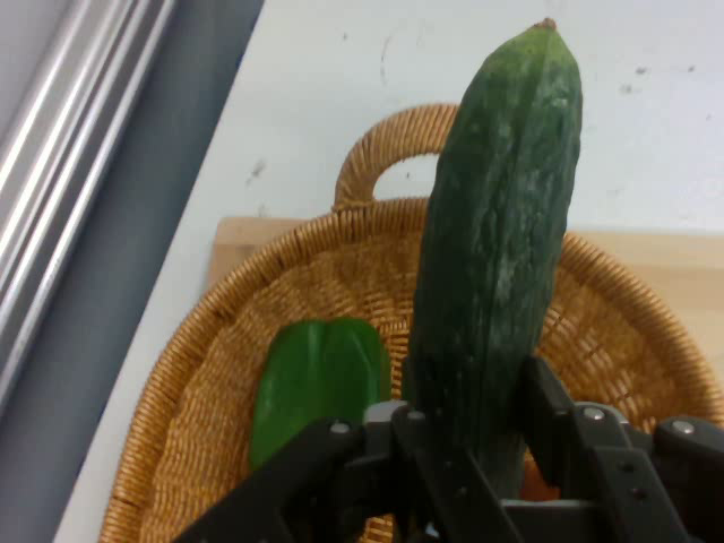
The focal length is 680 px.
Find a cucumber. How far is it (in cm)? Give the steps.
Location: (509, 157)
Edge pixels: (422, 240), (556, 263)
Apparent size = sqrt((556 - 422)^2 + (263 - 240)^2) = 136 px
Real size ≈ 3.2 cm
Depth = focal length * real size / apparent size = 680 * 3.2 / 136 = 16.0 cm
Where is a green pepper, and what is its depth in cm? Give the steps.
Location: (328, 368)
Edge pixels: (255, 404), (383, 348)
Apparent size = sqrt((383 - 255)^2 + (404 - 348)^2) = 140 px
Real size ≈ 6.6 cm
Depth = focal length * real size / apparent size = 680 * 6.6 / 140 = 32.1 cm
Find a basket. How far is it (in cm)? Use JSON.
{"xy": [614, 344], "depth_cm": 33.2}
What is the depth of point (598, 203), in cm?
40.9
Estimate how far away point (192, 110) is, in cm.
54.3
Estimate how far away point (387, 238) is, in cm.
35.1
